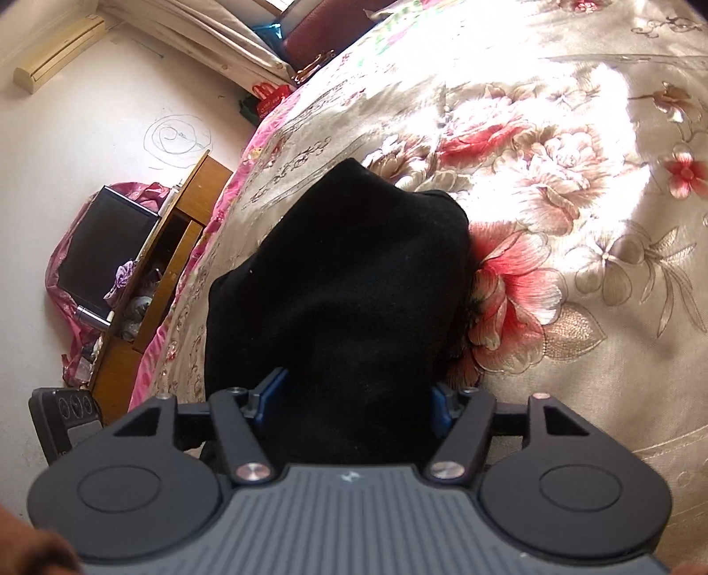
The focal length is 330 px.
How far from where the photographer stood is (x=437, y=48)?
372mm

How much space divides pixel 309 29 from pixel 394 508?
90.59 inches

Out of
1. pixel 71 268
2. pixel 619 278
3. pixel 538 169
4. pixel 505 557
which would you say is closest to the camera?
pixel 505 557

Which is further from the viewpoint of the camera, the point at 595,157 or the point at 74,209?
the point at 74,209

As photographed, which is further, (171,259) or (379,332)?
(171,259)

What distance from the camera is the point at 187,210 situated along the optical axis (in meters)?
1.353

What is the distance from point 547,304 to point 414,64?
1.454ft

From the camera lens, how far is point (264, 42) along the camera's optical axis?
5.541 feet

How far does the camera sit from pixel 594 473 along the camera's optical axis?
4.6 centimetres

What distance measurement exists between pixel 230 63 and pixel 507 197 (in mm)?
2396

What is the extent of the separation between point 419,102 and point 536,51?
0.509 ft

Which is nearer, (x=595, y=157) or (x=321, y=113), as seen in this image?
(x=595, y=157)

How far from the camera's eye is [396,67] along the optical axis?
453mm

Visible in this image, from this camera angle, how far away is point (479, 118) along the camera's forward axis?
9.68 inches

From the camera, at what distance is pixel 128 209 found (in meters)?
1.456

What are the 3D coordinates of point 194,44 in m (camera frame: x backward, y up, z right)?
(-1.631, 1.817, -1.109)

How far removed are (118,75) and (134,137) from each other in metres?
0.590

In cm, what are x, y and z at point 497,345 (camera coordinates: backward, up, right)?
(-14.9, -2.3, 7.3)

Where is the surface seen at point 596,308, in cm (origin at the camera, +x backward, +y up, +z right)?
(-11.9, -0.5, 11.2)

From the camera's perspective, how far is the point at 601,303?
11.8 centimetres

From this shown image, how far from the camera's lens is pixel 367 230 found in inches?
5.82

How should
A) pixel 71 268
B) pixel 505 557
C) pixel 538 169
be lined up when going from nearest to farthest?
pixel 505 557 < pixel 538 169 < pixel 71 268

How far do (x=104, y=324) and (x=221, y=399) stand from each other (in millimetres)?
1516
